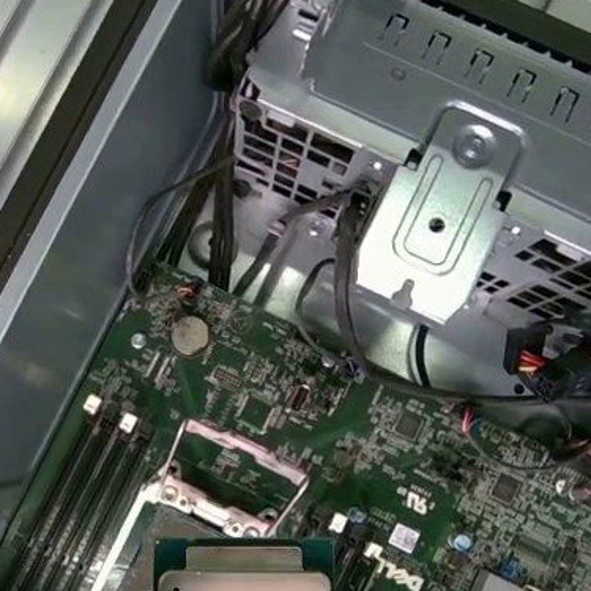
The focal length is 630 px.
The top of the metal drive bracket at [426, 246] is 9.2cm above the work surface.
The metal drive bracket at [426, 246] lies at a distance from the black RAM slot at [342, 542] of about 15.0cm.
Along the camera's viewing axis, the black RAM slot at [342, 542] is 31.1cm out.
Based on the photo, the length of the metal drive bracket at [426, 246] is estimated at 8.6cm.
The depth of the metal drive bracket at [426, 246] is 24.8cm.
